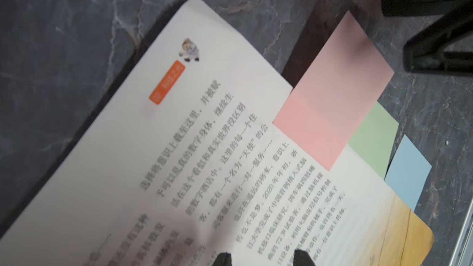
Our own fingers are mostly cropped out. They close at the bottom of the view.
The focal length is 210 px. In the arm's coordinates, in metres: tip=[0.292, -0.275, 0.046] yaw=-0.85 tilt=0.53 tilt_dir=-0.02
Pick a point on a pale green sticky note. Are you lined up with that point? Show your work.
Pale green sticky note: pixel (373, 138)
Going straight down, the gripper lands at: (244, 230)
Offset right in the image ≈ 0.106 m
Offset up in the image ≈ 0.049 m
Image right, in the arm's axes = (cos(yaw), sin(yaw)) = (cos(-0.85), sin(-0.85)) = (0.660, -0.751)
Image up, in the arm's axes = (-sin(yaw), cos(yaw)) = (0.751, 0.660)
Move = offset right * image right + offset up * image up = 0.106 * (0.660, -0.751) + 0.049 * (0.751, 0.660) = (0.107, -0.047) m
Goal = tip + move = (0.292, -0.275) + (0.107, -0.047) = (0.399, -0.322) m
Distance to move = sqrt(0.107^2 + (-0.047)^2) = 0.117 m
Lined up (within 0.02 m)? 0.117 >= 0.02, so no
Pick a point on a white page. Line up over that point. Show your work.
White page: pixel (103, 257)
Going straight down, the gripper lands at: (244, 230)
Offset right in the image ≈ -0.069 m
Offset up in the image ≈ 0.000 m
Image right, in the arm's axes = (cos(yaw), sin(yaw)) = (cos(-0.85), sin(-0.85)) = (0.660, -0.751)
Image up, in the arm's axes = (-sin(yaw), cos(yaw)) = (0.751, 0.660)
Move = offset right * image right + offset up * image up = -0.069 * (0.660, -0.751) + 0.000 * (0.751, 0.660) = (-0.046, 0.052) m
Goal = tip + move = (0.292, -0.275) + (-0.046, 0.052) = (0.246, -0.223) m
Distance to move = sqrt((-0.046)^2 + 0.052^2) = 0.069 m
Lined up to begin with (within 0.02 m)? 0.069 >= 0.02, so no
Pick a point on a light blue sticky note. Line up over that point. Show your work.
Light blue sticky note: pixel (408, 171)
Going straight down, the gripper lands at: (244, 230)
Offset right in the image ≈ 0.154 m
Offset up in the image ≈ 0.021 m
Image right, in the arm's axes = (cos(yaw), sin(yaw)) = (cos(-0.85), sin(-0.85)) = (0.660, -0.751)
Image up, in the arm's axes = (-sin(yaw), cos(yaw)) = (0.751, 0.660)
Move = offset right * image right + offset up * image up = 0.154 * (0.660, -0.751) + 0.021 * (0.751, 0.660) = (0.117, -0.102) m
Goal = tip + move = (0.292, -0.275) + (0.117, -0.102) = (0.409, -0.377) m
Distance to move = sqrt(0.117^2 + (-0.102)^2) = 0.155 m
Lined up to begin with (within 0.02 m)? 0.155 >= 0.02, so no
